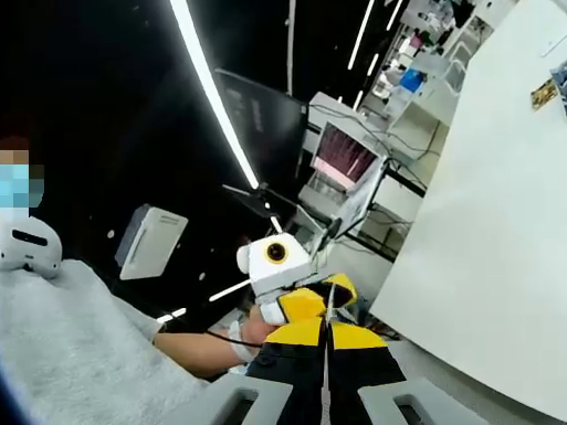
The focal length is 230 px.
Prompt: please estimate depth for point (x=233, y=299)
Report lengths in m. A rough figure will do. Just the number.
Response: 5.0

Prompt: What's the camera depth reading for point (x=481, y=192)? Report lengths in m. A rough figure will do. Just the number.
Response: 0.3

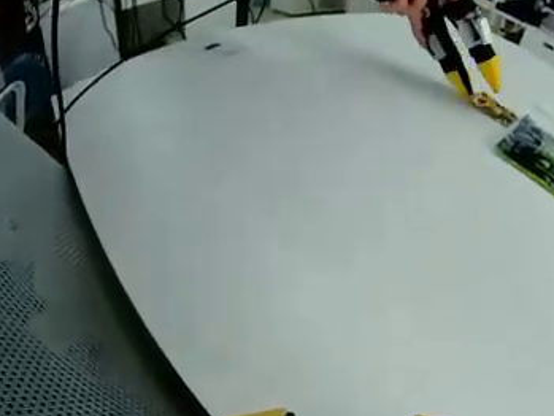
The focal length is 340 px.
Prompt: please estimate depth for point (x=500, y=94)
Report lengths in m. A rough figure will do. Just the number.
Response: 0.4

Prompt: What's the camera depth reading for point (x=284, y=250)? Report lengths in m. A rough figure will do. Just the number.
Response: 0.2

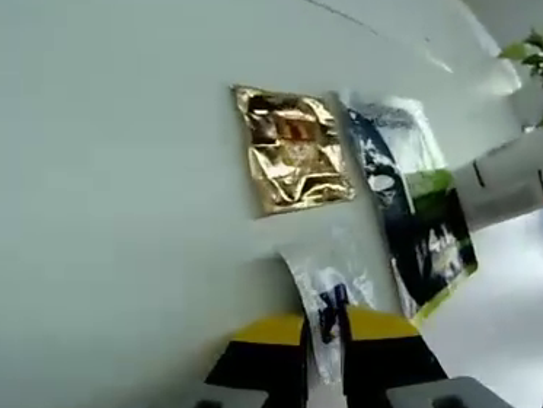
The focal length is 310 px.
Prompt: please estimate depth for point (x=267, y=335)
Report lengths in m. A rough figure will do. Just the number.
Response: 0.1

